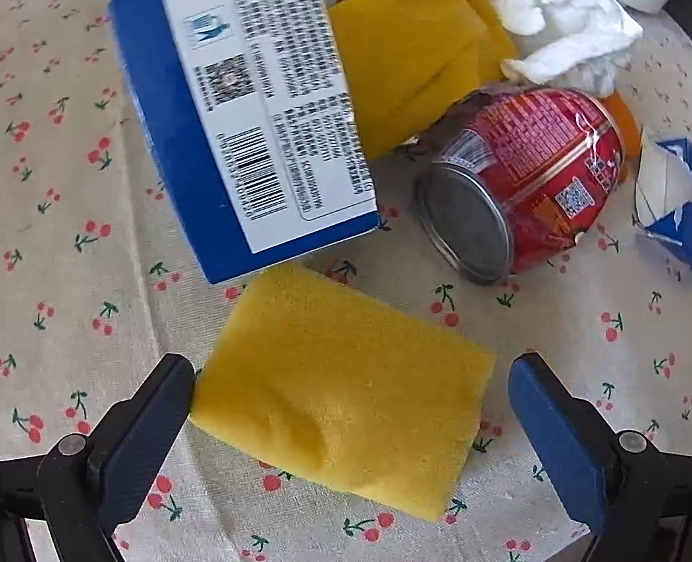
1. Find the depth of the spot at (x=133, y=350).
approximately 0.14 m
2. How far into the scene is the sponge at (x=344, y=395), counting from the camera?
approximately 0.11 m
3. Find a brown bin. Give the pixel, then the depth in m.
I don't see a brown bin.
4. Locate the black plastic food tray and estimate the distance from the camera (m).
I can't spot any black plastic food tray.
